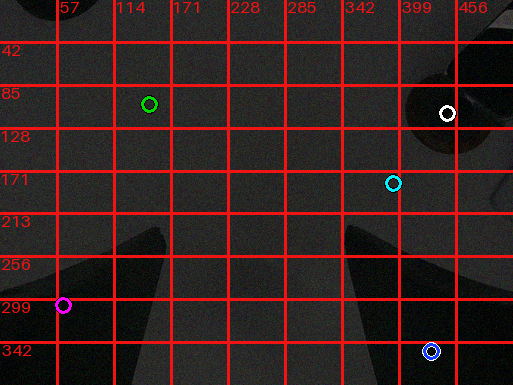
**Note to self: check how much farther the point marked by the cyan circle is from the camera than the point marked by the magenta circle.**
256mm

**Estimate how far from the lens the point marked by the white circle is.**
331mm

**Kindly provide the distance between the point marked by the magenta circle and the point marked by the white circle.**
376mm

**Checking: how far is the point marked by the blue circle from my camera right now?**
76mm

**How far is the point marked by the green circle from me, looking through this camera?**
349mm

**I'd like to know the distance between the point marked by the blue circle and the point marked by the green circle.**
348mm

